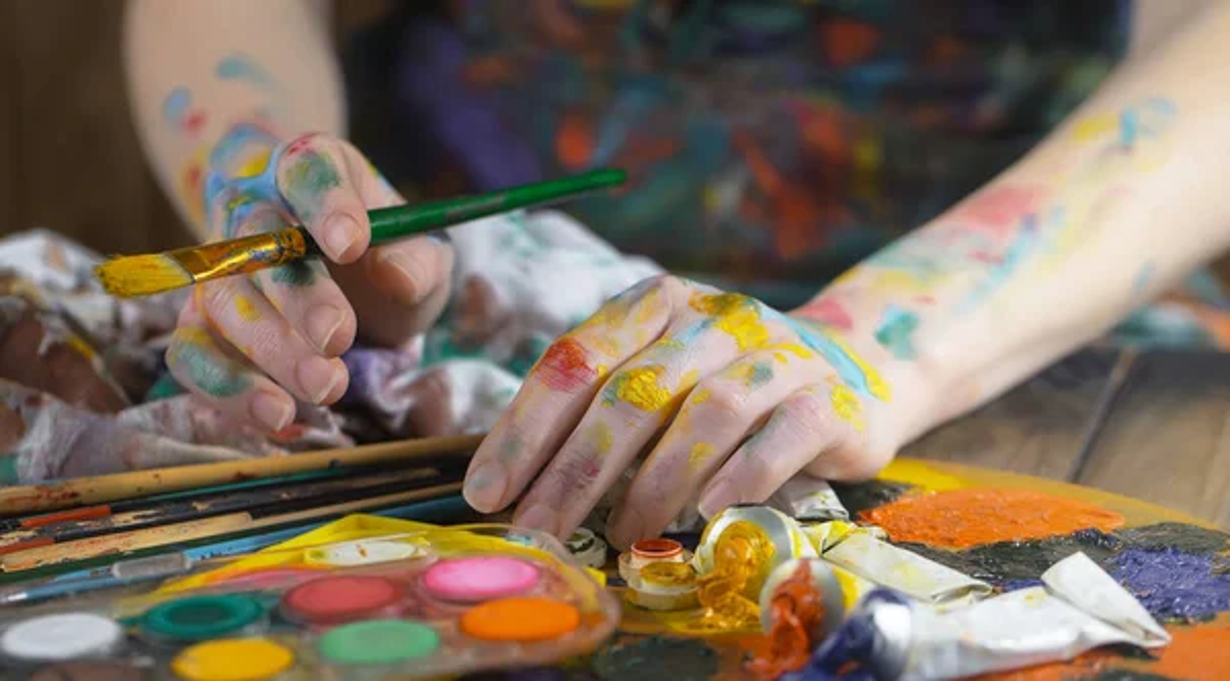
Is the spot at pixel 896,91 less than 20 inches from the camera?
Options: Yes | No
No
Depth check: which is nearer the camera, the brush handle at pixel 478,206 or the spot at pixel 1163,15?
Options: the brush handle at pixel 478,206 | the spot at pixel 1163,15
the brush handle at pixel 478,206
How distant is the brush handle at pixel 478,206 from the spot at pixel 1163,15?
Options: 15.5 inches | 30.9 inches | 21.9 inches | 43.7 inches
15.5 inches
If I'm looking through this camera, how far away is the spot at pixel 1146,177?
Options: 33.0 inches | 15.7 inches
33.0 inches
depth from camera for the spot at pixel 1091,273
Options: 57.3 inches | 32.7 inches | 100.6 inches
32.7 inches
